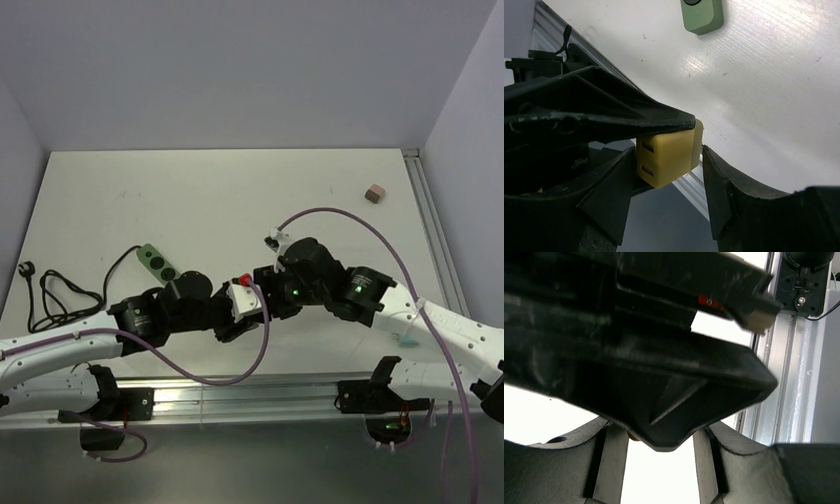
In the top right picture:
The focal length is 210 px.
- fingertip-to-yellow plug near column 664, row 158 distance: 2 centimeters
